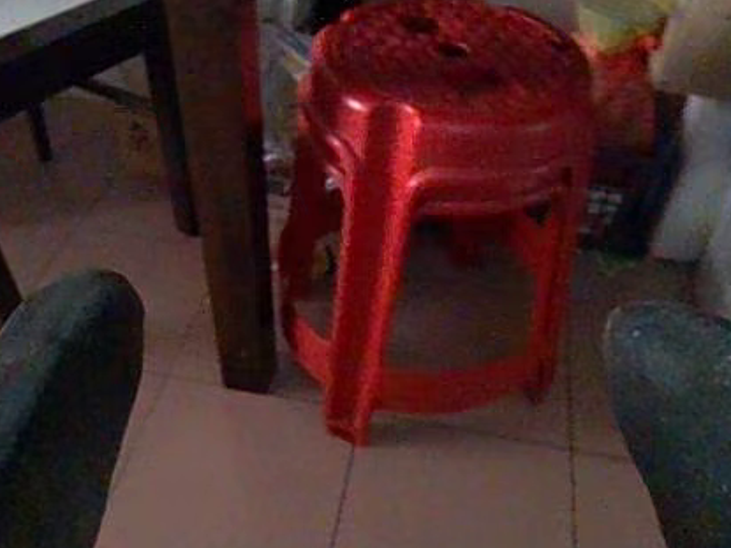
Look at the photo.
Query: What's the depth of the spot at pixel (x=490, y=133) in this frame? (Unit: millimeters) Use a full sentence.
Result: In this image, the depth of the spot at pixel (x=490, y=133) is roughly 644 millimetres.
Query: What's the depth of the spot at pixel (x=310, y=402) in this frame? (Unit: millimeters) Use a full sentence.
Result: In this image, the depth of the spot at pixel (x=310, y=402) is roughly 950 millimetres.
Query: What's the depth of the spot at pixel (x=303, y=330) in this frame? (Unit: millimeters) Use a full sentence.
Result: In this image, the depth of the spot at pixel (x=303, y=330) is roughly 875 millimetres.
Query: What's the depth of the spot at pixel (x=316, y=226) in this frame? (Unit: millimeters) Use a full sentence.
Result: In this image, the depth of the spot at pixel (x=316, y=226) is roughly 965 millimetres.
